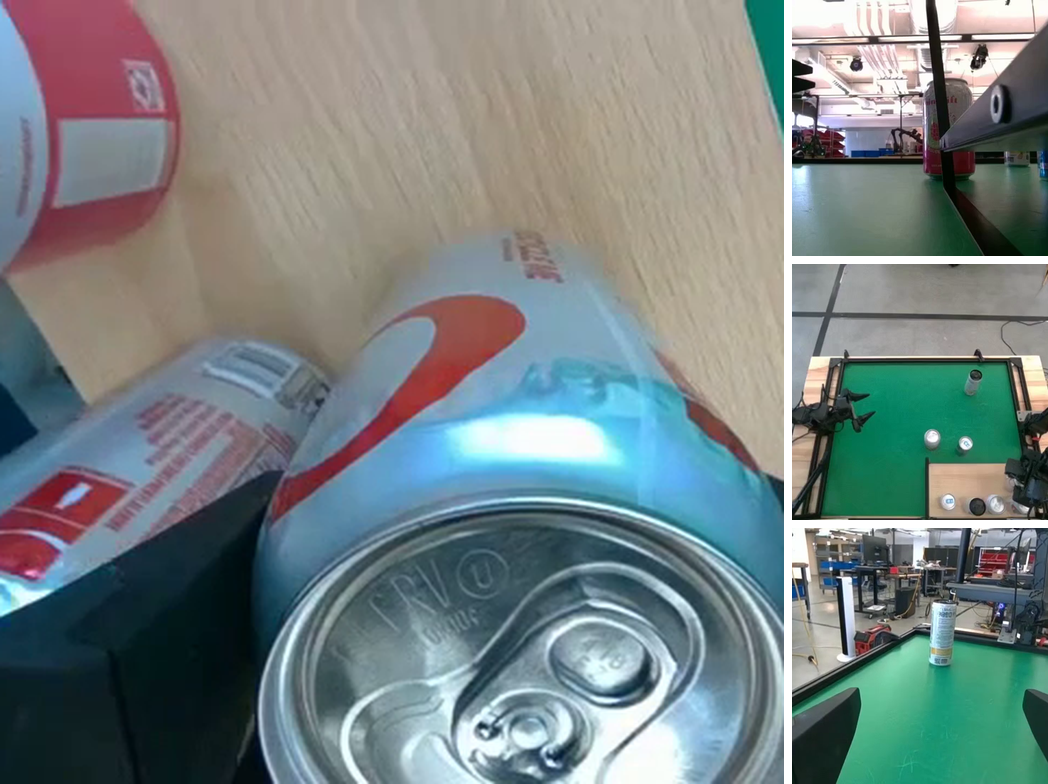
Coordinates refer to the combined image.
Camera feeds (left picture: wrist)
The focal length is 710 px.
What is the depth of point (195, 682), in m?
0.07
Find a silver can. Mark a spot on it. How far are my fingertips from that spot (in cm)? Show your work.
Where the fingertips would meet: pixel (530, 515), depth ≈ 10.9 cm
Silver can: pixel (530, 569), depth ≈ 7.3 cm
Forward = object depth - fingertip depth = 7.3 - 10.9 = -3.6 cm
Right of the fingertips ≈ -0.3 cm
Down from the fingertips ≈ 0.0 cm
Distance = √(forward² + right² + down²) = √((-3.6)² + (-0.3)² + 0.0²) = 3.6 cm
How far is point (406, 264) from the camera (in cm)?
18.2
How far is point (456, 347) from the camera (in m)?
0.09
